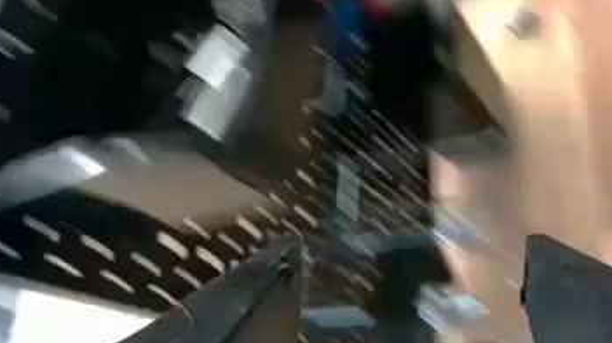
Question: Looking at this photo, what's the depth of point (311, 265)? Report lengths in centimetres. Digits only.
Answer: 32.0

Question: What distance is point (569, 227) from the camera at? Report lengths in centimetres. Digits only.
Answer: 46.3

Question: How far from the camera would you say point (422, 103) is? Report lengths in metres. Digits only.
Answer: 0.463

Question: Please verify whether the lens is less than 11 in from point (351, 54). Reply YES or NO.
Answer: NO.

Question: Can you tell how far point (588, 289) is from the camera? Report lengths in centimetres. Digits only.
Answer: 7.7

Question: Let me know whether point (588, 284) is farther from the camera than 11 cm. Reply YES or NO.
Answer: NO.

